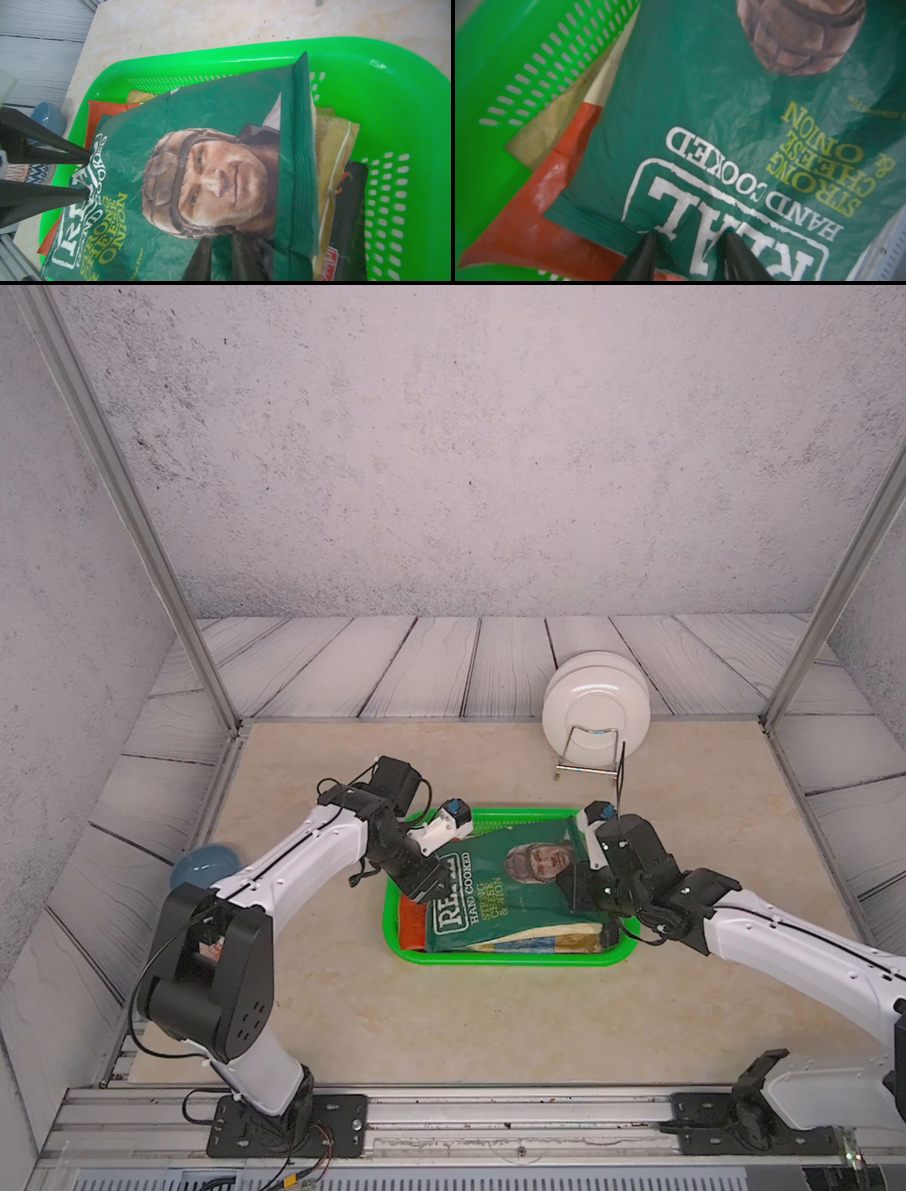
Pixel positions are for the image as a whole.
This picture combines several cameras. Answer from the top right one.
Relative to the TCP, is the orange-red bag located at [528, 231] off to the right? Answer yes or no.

No.

